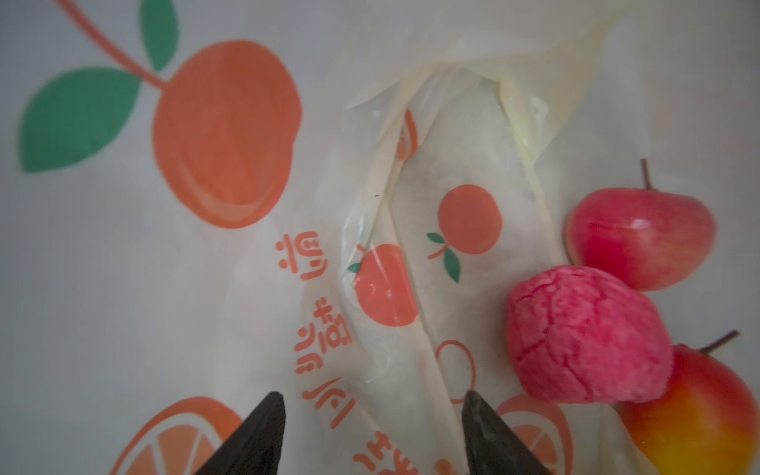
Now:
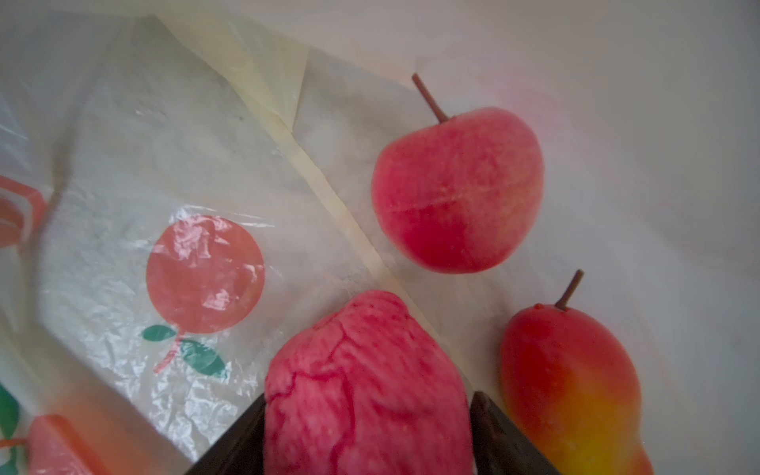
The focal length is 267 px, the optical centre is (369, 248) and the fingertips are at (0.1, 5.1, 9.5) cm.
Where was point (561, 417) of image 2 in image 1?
[661, 415]
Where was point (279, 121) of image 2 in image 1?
[529, 155]
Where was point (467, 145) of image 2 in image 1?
[654, 205]
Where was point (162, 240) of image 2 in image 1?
[454, 190]
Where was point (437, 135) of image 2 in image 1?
[639, 193]
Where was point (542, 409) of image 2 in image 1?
[647, 405]
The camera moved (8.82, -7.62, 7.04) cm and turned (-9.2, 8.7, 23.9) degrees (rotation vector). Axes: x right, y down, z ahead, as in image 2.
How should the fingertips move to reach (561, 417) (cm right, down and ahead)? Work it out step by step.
Match in image 1: (661, 415)
Lens distortion: small
Without the rotation = (661, 415) rotated by (9.2, -8.7, -23.9) degrees = (600, 245)
Shift in y = 245 - 417 = -172 px
Pixels from centre = 245 - 248 = -3 px
Depth = (focal length * move down - pixels from centre * move ahead) / shift = (267 * (-7.62) - (-3) * 7.04) / (-172) = (-2034.54 - (-21.12)) / (-172) = -2013.42 / (-172) = 11.7 cm
Right of the camera ~ 8.5 cm
Down from the camera ~ 6.9 cm
From the fingertips = (right, down, depth) - fingertips = (8.5, 6.9, 11.7) - (0.1, 5.1, 9.5) = (8.4, 1.8, 2.2) cm
Between the fingers? no
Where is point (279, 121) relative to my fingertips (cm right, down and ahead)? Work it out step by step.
Match in image 1: (529, 155)
Lens distortion: small
Without the rotation = (529, 155) rotated by (9.2, -8.7, -23.9) degrees = (431, 61)
Shift in x = 431 - 279 = 152 px
Pixels from centre = 431 - 369 = 62 px
Depth = (focal length * move right - pixels from centre * move ahead) / shift = (267 * 8.82 - 62 * 7.04) / 152 = (2354.94 - 436.48) / 152 = 1918.46 / 152 = 12.6 cm
Right of the camera ~ -4.2 cm
Down from the camera ~ -5.6 cm
From the fingertips = (right, down, depth) - fingertips = (-4.2, -5.6, 12.6) - (0.1, 5.1, 9.5) = (-4.3, -10.7, 3.1) cm
Between the fingers? no
